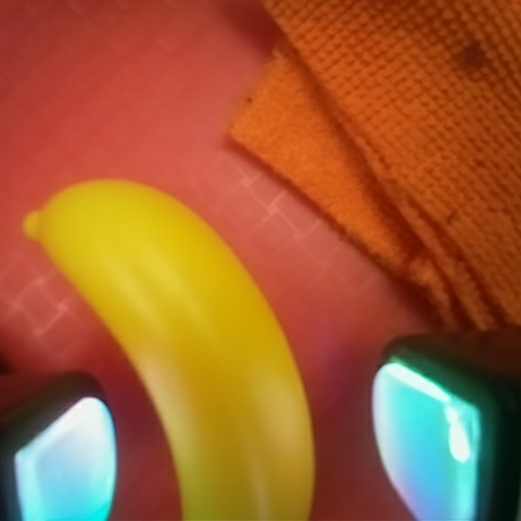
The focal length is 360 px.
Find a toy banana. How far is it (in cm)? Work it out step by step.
Pixel: (188, 346)
Endpoints: (141, 378), (270, 308)
Apparent size = sqrt((270 - 141)**2 + (378 - 308)**2) = 147 px
Actual size ~ 2.4 cm
Depth = focal length * actual size / apparent size = 360 * 2.4 / 147 = 5.9 cm
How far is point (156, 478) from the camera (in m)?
0.076
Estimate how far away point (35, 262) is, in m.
0.078
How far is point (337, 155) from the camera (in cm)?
7.3
